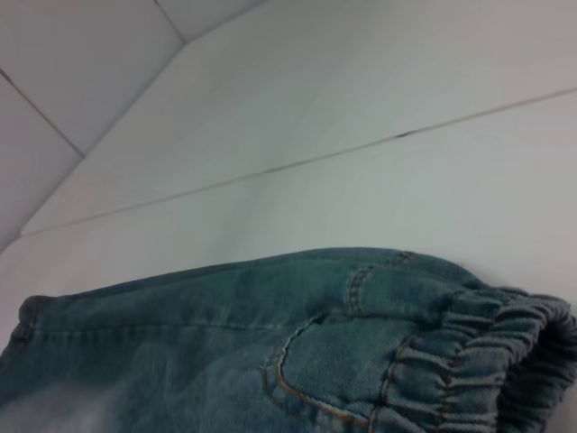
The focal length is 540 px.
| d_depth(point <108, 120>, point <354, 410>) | 809 mm |
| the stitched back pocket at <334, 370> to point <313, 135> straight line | 324 mm |
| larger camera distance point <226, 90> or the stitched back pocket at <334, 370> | point <226, 90> |
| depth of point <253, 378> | 287 mm |
